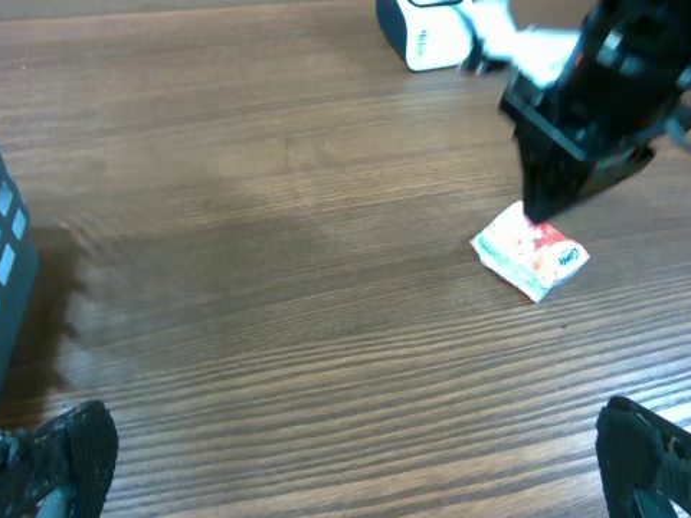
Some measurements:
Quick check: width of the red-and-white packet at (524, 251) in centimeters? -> 6.7
